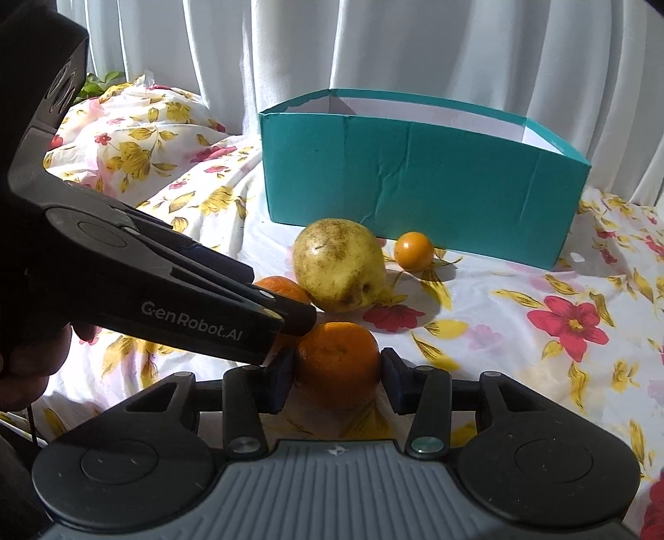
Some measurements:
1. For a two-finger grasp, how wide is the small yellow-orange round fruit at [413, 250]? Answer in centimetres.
3.0 centimetres
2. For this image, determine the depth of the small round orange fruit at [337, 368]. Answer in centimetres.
11.3 centimetres
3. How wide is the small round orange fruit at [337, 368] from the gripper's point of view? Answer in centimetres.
3.3 centimetres
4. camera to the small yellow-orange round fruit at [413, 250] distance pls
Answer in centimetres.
22.2 centimetres
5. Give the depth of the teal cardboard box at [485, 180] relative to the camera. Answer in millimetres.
210 millimetres
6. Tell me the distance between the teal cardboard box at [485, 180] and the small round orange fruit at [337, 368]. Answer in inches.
7.3 inches
